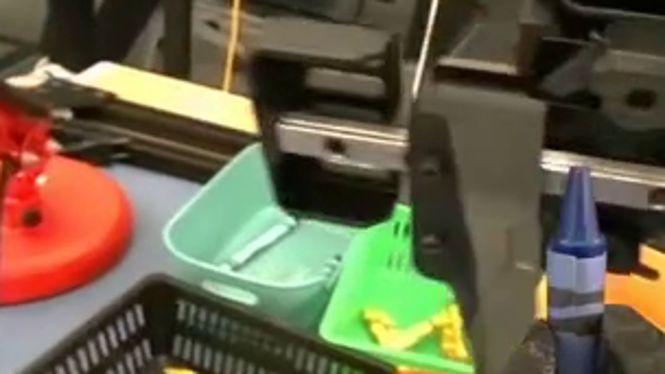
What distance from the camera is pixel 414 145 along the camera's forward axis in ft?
0.520

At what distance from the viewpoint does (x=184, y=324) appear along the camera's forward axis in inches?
16.76

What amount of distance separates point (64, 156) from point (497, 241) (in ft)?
1.681

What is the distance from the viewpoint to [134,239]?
54.0 cm

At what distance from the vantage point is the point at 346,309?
441 millimetres

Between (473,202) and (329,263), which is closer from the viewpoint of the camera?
(473,202)

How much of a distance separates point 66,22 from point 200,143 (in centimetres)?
197.1

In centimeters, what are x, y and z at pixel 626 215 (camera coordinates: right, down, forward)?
(7.4, 0.7, 16.9)

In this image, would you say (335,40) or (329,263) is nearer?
(335,40)

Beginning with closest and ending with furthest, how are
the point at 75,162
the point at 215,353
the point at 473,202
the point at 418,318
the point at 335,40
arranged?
1. the point at 473,202
2. the point at 335,40
3. the point at 215,353
4. the point at 418,318
5. the point at 75,162

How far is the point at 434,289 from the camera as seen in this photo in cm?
51.7

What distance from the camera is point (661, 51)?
5.88 inches

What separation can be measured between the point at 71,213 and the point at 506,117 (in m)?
0.420

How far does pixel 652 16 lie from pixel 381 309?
35.8 cm

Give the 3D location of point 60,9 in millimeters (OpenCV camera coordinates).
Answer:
(-818, -545, 2417)

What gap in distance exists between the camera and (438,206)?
0.163m

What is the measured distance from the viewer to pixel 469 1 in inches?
34.32

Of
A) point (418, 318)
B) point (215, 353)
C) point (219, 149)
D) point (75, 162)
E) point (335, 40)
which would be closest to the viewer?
point (335, 40)

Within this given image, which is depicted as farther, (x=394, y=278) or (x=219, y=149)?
(x=219, y=149)

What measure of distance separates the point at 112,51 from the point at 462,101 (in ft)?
8.010

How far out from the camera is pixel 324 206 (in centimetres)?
20.3

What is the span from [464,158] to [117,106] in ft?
1.868

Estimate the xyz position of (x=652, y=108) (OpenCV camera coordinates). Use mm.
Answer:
(72, -18, 150)
